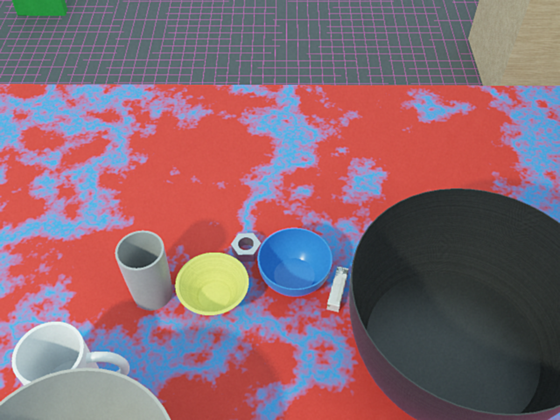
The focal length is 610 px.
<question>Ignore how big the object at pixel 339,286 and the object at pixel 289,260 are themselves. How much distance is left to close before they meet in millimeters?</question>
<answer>12 millimetres</answer>
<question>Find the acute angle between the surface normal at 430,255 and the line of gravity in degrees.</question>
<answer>69 deg</answer>
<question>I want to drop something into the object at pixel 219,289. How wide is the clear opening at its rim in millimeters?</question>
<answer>77 millimetres</answer>
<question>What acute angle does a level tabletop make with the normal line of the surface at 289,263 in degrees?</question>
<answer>89 deg</answer>
